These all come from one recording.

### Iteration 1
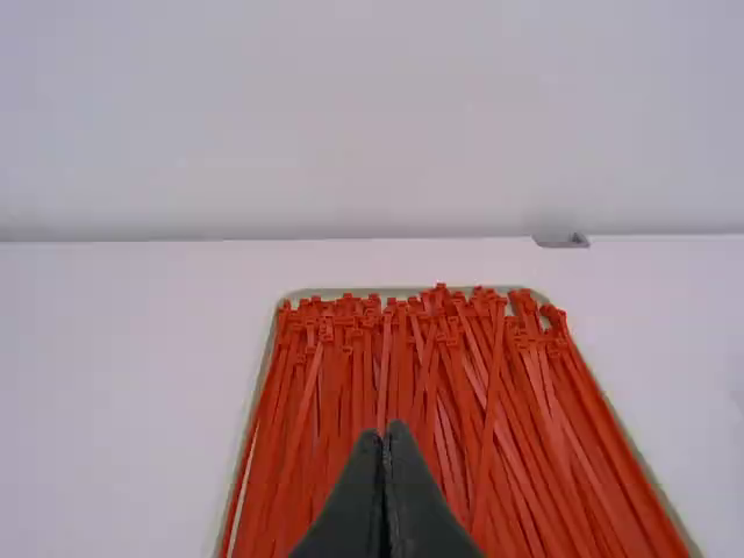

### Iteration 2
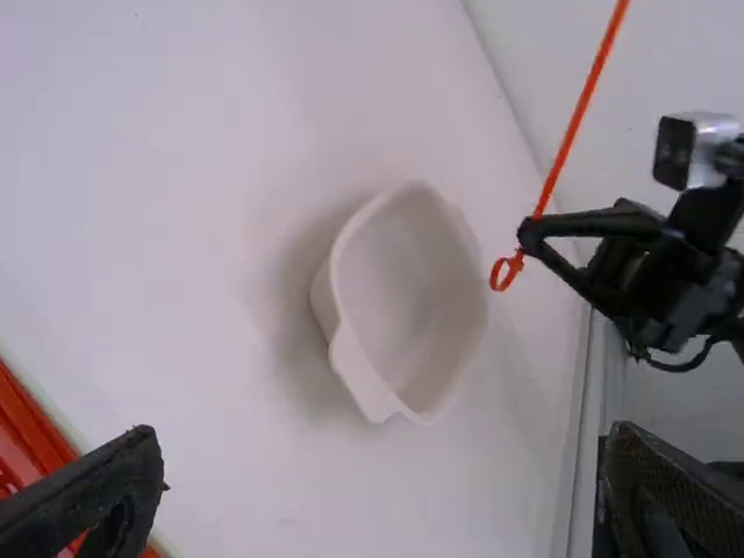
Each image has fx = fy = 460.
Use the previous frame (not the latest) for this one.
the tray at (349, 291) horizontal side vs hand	left
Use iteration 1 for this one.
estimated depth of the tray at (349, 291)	17.8 in
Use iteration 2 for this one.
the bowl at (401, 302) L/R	right
